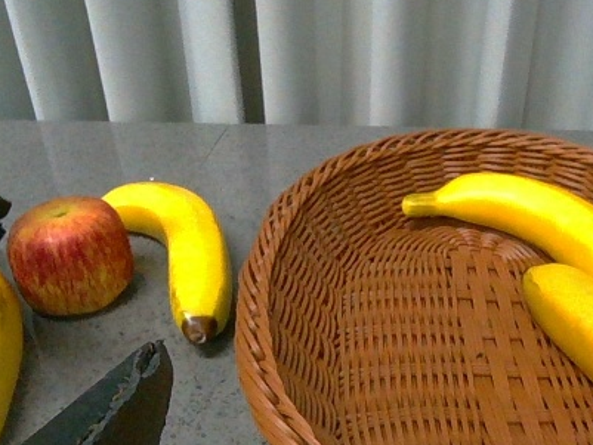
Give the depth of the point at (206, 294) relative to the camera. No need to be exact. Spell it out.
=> Thirty-three centimetres
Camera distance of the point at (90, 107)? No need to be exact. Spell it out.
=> Sixty-nine centimetres
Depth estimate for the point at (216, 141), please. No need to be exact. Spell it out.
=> Sixty-one centimetres
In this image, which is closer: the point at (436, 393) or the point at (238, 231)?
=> The point at (436, 393)
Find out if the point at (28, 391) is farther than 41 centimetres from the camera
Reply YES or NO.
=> NO
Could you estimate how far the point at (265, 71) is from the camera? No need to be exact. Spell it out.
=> Sixty-two centimetres
